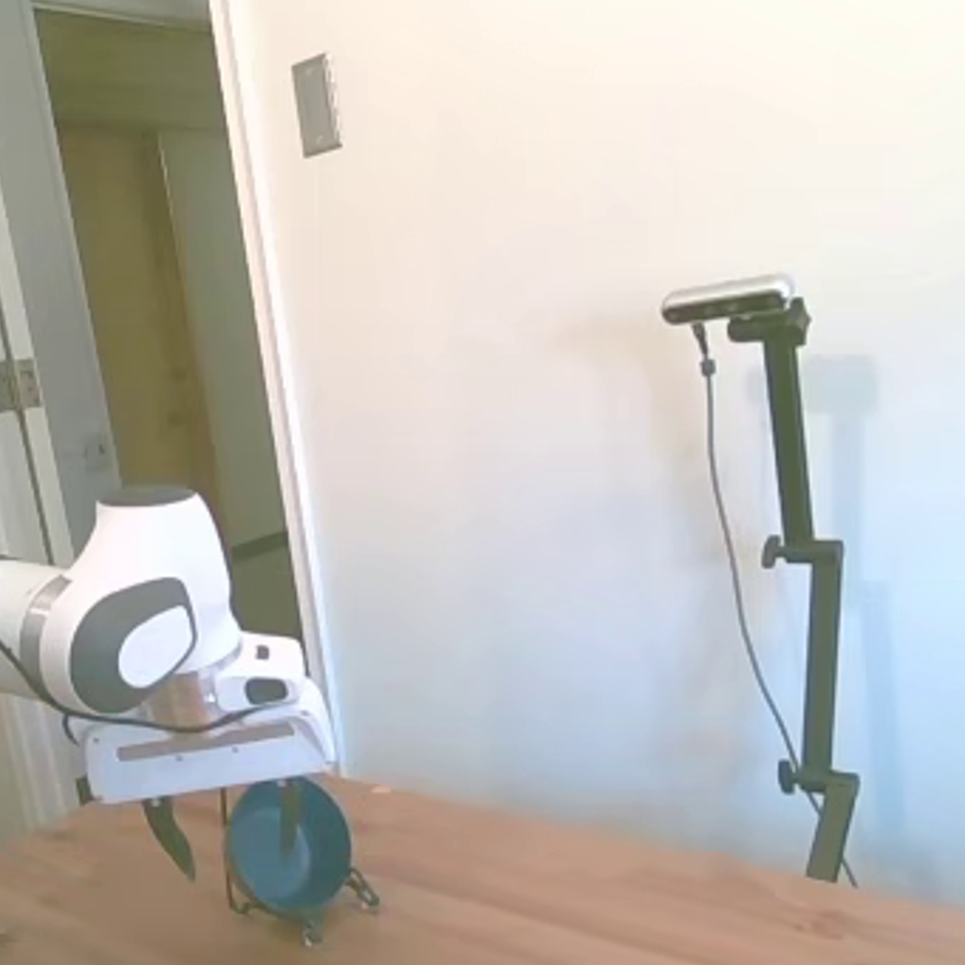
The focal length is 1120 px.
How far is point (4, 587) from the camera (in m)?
0.760
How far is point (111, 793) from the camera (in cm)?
89.3
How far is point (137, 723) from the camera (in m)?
0.864
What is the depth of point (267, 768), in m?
0.890
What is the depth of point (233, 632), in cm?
83.9
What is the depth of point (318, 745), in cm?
88.2
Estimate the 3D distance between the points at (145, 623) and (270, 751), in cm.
19.2
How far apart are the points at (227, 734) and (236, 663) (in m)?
0.069
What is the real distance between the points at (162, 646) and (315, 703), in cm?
15.7
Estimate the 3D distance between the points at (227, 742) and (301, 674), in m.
0.085
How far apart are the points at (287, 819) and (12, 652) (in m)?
0.288
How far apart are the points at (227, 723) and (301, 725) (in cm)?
5.7
